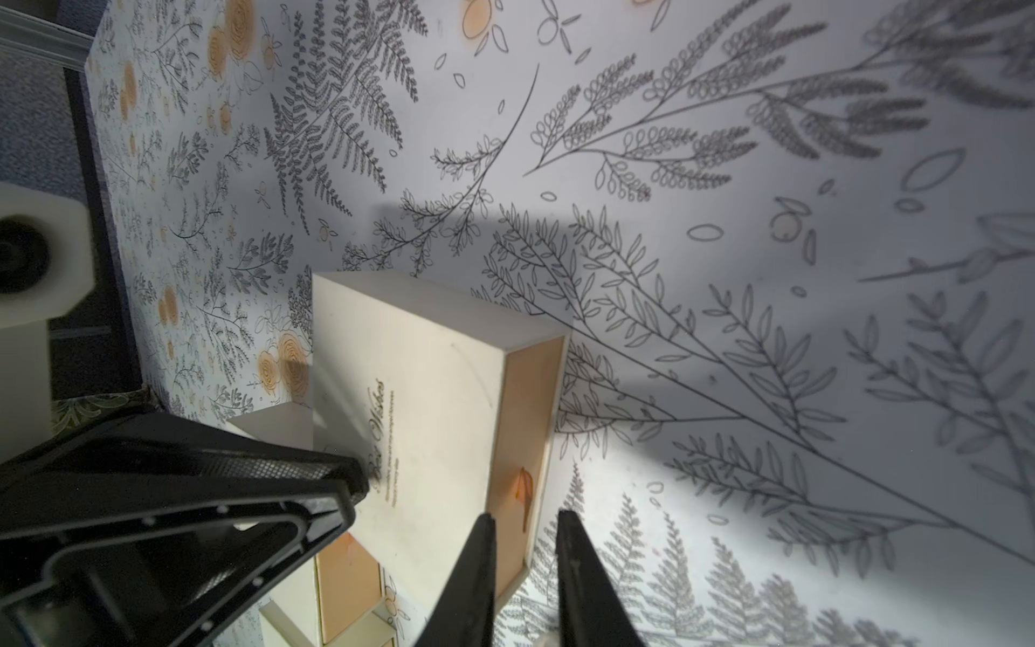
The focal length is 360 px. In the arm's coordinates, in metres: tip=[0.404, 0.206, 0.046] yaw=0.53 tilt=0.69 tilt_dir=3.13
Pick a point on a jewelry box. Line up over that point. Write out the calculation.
Jewelry box: pixel (427, 392)
Going straight down, the gripper lands at: (581, 477)
Gap right in the image: about -0.032 m
Gap up in the image: about 0.030 m
Image right, in the arm's axes = (cos(yaw), sin(yaw)) = (cos(0.53), sin(0.53)) = (0.863, 0.506)
Image up, in the arm's axes = (-sin(yaw), cos(yaw)) = (-0.506, 0.863)
Move = gap right * image right + gap up * image up = -0.032 * (0.863, 0.506) + 0.030 * (-0.506, 0.863) = (-0.043, 0.010) m
Goal = tip + move = (0.404, 0.206) + (-0.043, 0.010) = (0.361, 0.216) m
Length of the move = sqrt((-0.043)^2 + 0.010^2) = 0.044 m
Lined up to begin with (within 0.02 m)? 0.044 >= 0.02, so no
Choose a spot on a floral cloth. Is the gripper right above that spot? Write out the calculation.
Floral cloth: pixel (729, 281)
Going straight down, the gripper lands at: (581, 477)
Gap right in the image: about 0.039 m
Gap up in the image: about 0.061 m
Image right, in the arm's axes = (cos(yaw), sin(yaw)) = (cos(0.53), sin(0.53)) = (0.863, 0.506)
Image up, in the arm's axes = (-sin(yaw), cos(yaw)) = (-0.506, 0.863)
Move = gap right * image right + gap up * image up = 0.039 * (0.863, 0.506) + 0.061 * (-0.506, 0.863) = (0.003, 0.072) m
Goal = tip + move = (0.404, 0.206) + (0.003, 0.072) = (0.407, 0.278) m
Length of the move = sqrt(0.003^2 + 0.072^2) = 0.072 m
Lined up (within 0.02 m)? 0.072 >= 0.02, so no
